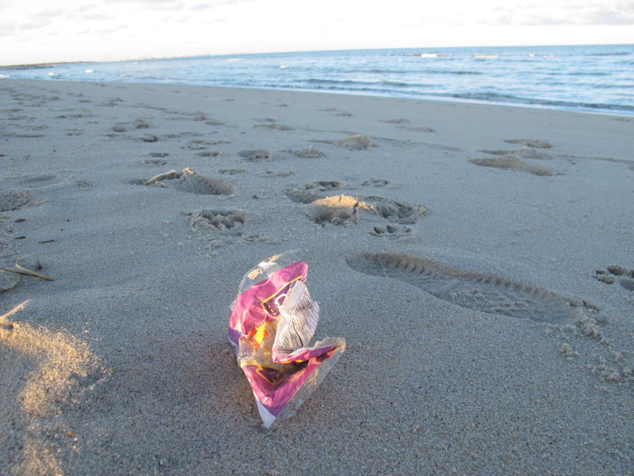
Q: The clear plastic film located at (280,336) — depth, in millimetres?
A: 447 millimetres
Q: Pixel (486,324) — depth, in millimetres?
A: 589 millimetres
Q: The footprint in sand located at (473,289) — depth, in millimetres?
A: 664 millimetres
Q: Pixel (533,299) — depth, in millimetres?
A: 649 millimetres
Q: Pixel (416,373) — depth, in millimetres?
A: 517 millimetres
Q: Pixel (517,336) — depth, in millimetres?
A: 572 millimetres
